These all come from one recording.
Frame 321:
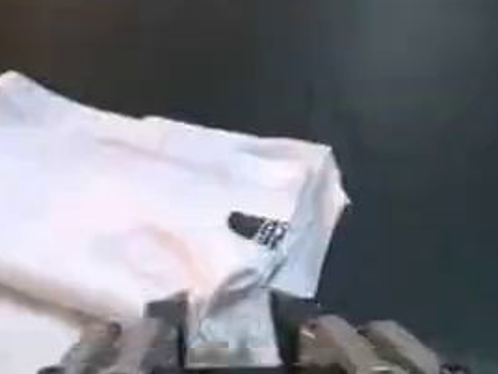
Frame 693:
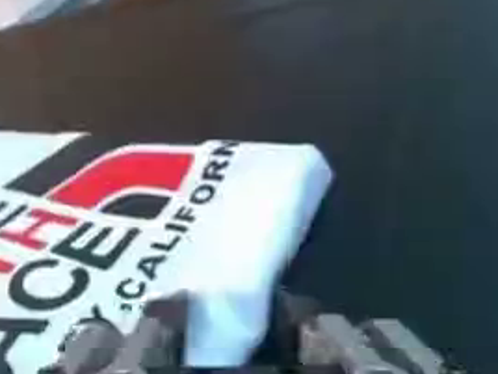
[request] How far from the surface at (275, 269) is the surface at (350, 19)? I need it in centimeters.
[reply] 24.1
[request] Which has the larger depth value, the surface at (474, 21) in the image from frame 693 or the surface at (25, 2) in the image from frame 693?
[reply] surface at (25, 2) in the image from frame 693
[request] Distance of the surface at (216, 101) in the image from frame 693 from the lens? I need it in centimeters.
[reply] 38.1
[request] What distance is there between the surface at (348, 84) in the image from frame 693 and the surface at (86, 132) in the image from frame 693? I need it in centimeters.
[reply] 17.4
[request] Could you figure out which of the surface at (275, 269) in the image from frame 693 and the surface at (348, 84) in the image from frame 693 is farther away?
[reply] surface at (348, 84) in the image from frame 693
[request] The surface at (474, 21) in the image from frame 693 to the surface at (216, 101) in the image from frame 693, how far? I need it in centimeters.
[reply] 15.8
